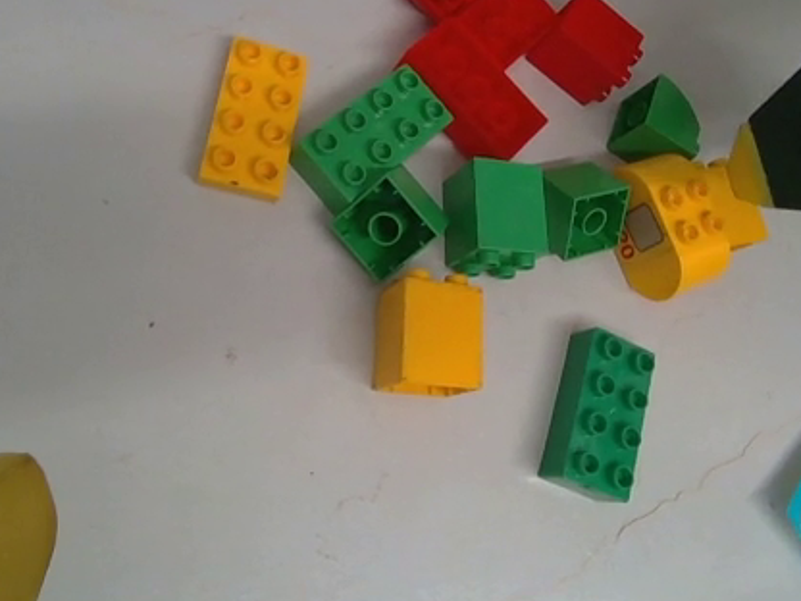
After turning the picture upside down, would the yellow brick near 686,224 end up nearer the top edge than the green brick near 592,449?
no
In the camera view, which side of the yellow-orange block near 249,143, left or right, faces toward the gripper?
right
If y increases upward from the bottom of the image, is the y of the green brick near 592,449 minus the y of the yellow-orange block near 249,143 positive or negative?
negative
Laying a cloth over one half of the frame, right or left, which half leaves the green brick near 592,449 uncovered?
left
Swinging the camera to the left, is the green brick near 592,449 lost from view later or earlier than the middle of the current shot?
earlier
Which side border of the image, left or right, has more space between it and the yellow brick near 686,224?
left
